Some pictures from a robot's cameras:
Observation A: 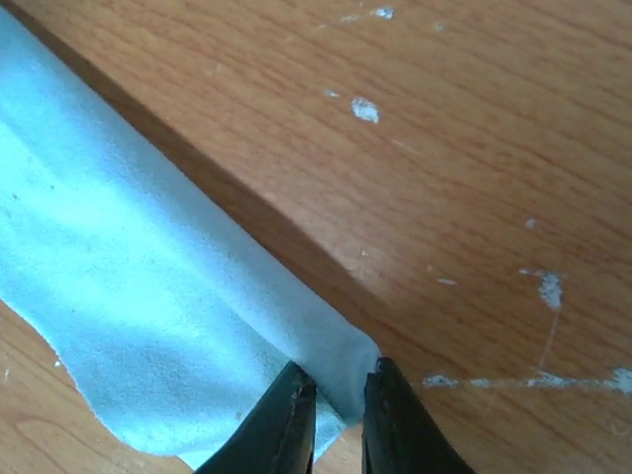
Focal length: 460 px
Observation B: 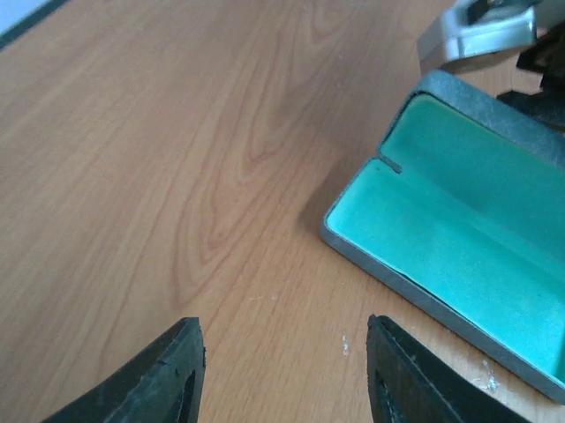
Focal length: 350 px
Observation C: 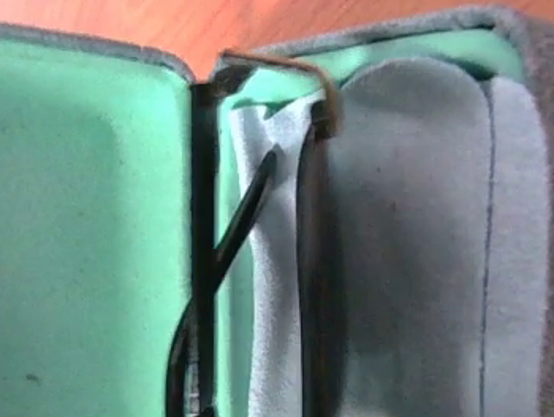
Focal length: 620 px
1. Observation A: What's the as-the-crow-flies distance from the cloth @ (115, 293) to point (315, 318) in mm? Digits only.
54
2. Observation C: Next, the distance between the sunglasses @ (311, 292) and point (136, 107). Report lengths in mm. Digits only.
41
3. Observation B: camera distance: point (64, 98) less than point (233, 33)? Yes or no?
yes
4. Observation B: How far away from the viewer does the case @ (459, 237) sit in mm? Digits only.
215
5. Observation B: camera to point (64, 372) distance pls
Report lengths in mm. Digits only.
156
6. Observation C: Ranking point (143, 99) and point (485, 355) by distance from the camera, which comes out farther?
point (143, 99)
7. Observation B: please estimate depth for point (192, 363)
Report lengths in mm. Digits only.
88
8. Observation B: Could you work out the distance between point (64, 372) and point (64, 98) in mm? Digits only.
172
